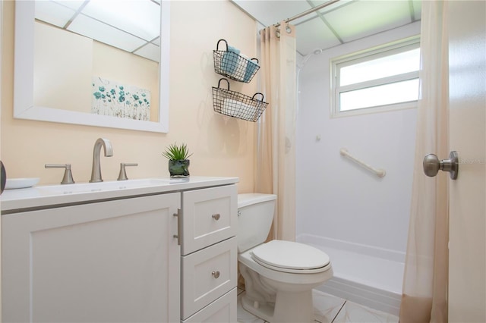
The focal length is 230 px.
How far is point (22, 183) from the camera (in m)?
0.755
